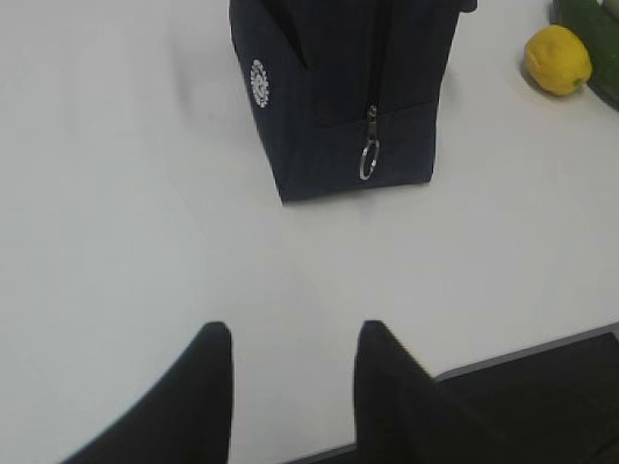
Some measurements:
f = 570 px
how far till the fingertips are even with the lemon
387 mm

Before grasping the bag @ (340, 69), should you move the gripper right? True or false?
true

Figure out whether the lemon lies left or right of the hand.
right

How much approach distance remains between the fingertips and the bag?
235 mm

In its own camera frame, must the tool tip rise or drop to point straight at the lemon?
up

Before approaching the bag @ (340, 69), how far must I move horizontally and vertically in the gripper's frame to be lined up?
right by 29 mm, up by 35 mm

